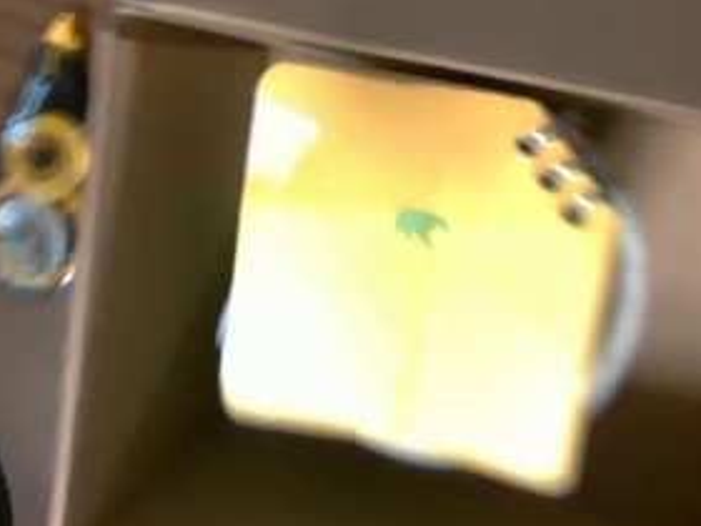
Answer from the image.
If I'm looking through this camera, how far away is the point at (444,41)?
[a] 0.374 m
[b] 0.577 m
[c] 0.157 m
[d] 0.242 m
c
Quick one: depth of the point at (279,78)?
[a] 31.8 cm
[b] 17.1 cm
b
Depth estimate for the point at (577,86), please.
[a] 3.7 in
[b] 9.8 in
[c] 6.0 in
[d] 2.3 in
c
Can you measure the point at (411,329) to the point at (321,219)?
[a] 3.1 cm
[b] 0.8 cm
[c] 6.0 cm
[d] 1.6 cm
a
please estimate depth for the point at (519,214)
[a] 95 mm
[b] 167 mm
b
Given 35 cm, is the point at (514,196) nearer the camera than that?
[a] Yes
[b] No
a
